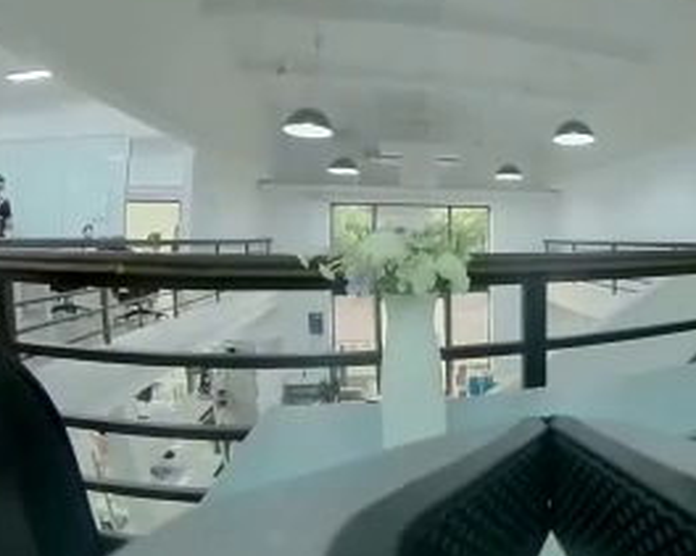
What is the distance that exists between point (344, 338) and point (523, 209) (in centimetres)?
414.0

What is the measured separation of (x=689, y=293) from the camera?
86.55 inches

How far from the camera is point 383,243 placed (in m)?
0.496

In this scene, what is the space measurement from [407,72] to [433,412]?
17.318 feet

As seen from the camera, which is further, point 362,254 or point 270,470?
point 270,470

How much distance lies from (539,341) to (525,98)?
5.448 metres

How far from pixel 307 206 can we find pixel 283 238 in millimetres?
636

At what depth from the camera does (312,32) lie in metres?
4.358

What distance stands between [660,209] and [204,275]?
4913 millimetres

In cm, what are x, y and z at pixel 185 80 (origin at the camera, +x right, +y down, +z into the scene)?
(-207.3, -221.3, 474.5)

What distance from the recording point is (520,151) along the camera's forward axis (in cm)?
579.8

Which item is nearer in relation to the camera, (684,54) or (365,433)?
(365,433)

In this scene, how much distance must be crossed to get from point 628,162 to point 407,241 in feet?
17.621

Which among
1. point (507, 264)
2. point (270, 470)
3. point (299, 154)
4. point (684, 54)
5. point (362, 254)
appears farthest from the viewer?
point (299, 154)

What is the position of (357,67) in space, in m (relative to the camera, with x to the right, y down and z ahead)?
(-0.046, -2.704, 4.980)

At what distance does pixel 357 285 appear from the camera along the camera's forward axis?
0.545m

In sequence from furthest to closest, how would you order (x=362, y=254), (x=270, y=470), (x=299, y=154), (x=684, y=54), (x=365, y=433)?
(x=299, y=154) > (x=684, y=54) > (x=365, y=433) > (x=270, y=470) > (x=362, y=254)

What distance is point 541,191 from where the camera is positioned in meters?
5.665

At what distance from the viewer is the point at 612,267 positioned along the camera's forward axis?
2.804ft

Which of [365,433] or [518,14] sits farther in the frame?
[518,14]

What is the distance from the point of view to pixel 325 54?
4.776m

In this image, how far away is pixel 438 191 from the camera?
6.222 m

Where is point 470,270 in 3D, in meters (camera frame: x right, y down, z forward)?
(0.273, -0.015, 0.892)
